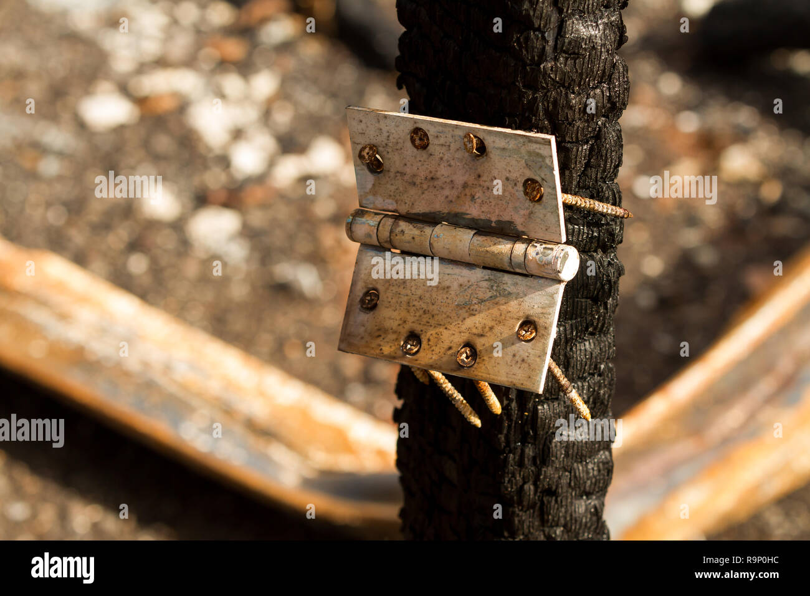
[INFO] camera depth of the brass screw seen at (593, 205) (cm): 54.1
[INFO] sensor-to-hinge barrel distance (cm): 53.4
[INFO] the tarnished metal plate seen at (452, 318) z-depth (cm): 54.4
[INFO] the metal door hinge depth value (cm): 53.6
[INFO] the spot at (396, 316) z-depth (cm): 55.5
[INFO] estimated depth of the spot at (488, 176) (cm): 52.7
